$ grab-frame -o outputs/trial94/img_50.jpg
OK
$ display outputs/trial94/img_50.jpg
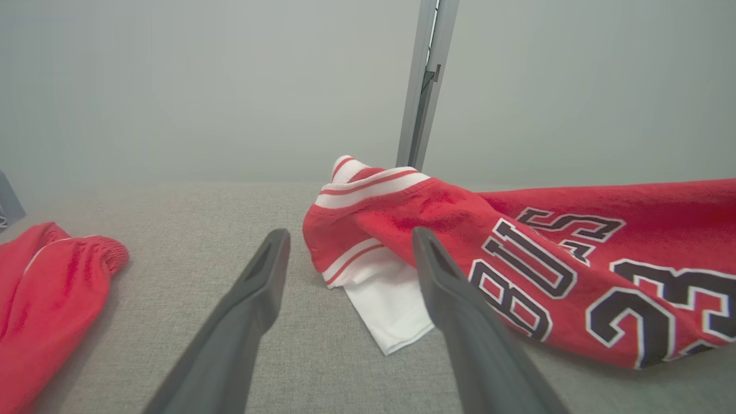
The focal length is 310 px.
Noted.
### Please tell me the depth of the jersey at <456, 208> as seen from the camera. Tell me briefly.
Looks like 23.1 centimetres.

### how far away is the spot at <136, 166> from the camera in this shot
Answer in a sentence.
I'd say 67.8 centimetres.

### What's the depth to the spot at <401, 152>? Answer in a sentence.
It's 74.4 centimetres away.

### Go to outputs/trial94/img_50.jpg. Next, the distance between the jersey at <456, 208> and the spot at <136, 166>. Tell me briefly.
~74.9 centimetres

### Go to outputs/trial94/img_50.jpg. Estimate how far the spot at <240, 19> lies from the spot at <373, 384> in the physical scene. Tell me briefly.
Roughly 62.5 centimetres.

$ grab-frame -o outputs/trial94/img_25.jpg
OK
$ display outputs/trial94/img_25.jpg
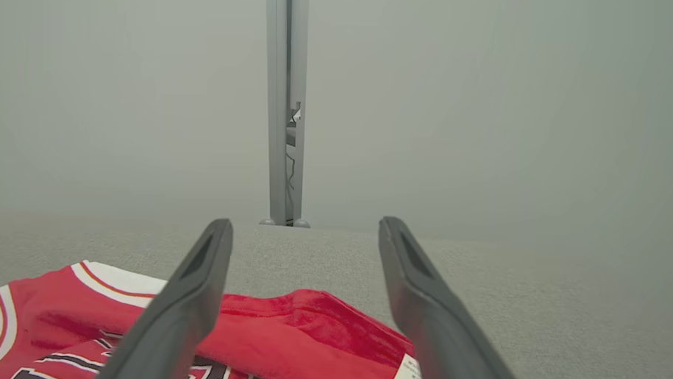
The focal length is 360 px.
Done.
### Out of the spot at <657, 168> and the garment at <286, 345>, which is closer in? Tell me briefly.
Looks like the garment at <286, 345>.

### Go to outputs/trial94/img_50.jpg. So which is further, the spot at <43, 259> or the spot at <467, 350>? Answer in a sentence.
The spot at <43, 259> is further.

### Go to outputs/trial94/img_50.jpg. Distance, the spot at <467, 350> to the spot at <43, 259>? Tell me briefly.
approx 29.6 centimetres

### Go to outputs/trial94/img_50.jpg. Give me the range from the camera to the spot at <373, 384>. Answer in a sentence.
It's 19.2 centimetres away.

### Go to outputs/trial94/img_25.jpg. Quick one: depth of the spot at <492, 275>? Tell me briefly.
43.3 centimetres.

